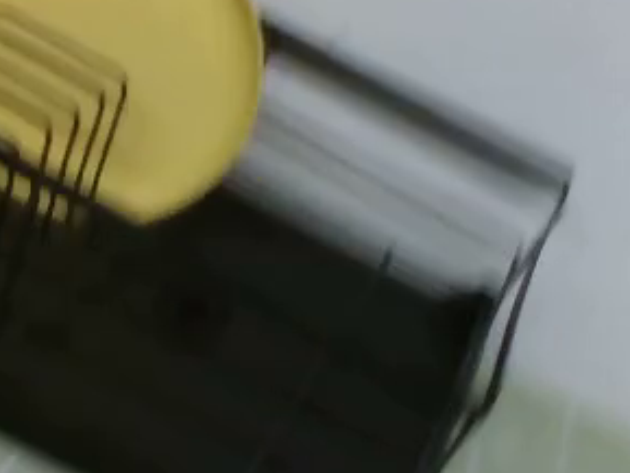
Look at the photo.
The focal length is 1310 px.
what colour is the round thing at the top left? it's yellow.
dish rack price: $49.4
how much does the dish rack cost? the dish rack costs $49.4.
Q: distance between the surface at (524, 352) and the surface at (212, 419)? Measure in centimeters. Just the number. 24.4
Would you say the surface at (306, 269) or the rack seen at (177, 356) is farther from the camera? surface at (306, 269)
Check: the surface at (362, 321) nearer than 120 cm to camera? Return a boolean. true
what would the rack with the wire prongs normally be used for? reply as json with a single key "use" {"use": "holding dishes while they drain and dry"}
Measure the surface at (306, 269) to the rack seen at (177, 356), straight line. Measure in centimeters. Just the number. 12.6
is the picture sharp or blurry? pretty blurry
